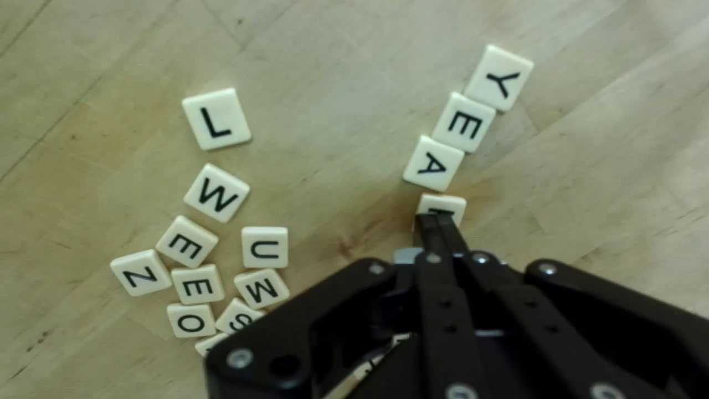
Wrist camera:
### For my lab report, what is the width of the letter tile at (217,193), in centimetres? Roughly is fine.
2 centimetres.

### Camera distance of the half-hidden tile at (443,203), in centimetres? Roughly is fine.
17 centimetres.

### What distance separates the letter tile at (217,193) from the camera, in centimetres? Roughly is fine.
16 centimetres.

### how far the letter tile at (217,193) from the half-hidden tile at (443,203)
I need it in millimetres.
91 millimetres.

